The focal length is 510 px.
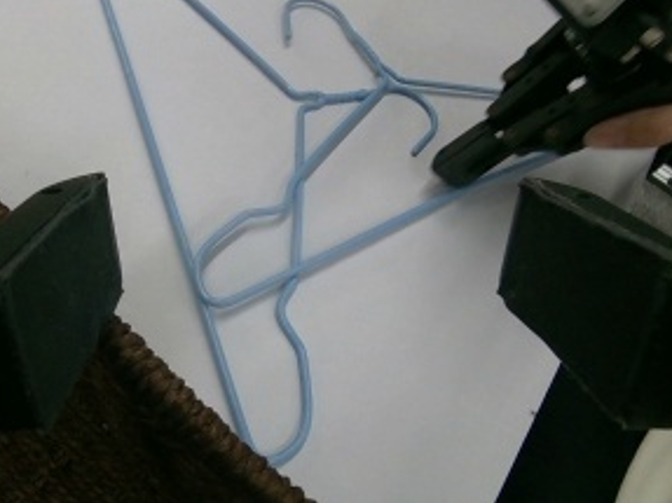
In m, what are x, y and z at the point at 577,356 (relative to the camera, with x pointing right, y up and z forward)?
(0.040, -0.018, 0.089)

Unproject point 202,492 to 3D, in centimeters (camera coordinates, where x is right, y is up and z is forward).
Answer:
(-3.1, -5.6, 11.5)

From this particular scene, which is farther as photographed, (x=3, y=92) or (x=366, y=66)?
(x=366, y=66)

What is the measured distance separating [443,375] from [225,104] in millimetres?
201

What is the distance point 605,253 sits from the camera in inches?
3.23

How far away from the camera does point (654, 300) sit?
0.241 ft

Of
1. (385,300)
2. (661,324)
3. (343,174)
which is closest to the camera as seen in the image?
(661,324)

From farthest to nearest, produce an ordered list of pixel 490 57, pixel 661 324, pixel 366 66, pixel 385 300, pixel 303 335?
1. pixel 490 57
2. pixel 366 66
3. pixel 385 300
4. pixel 303 335
5. pixel 661 324

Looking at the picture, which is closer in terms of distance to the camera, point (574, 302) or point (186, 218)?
point (574, 302)

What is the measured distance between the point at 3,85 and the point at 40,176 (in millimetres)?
66

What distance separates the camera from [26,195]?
0.763 feet

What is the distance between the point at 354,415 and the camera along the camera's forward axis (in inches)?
9.27

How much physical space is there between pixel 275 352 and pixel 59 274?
169 mm

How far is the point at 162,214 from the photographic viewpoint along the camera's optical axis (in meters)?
0.254

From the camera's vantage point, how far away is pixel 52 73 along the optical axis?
27.5 cm

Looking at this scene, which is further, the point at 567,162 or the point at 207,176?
the point at 567,162

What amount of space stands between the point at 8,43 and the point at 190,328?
0.672ft

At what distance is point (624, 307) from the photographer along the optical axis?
0.259ft

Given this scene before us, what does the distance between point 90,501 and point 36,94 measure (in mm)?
213

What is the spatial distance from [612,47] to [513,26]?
0.828 feet

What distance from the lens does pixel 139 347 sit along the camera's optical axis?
3.74 inches

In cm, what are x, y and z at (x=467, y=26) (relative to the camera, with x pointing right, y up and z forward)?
(11.0, 19.2, 44.6)

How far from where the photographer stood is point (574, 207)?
0.089 meters
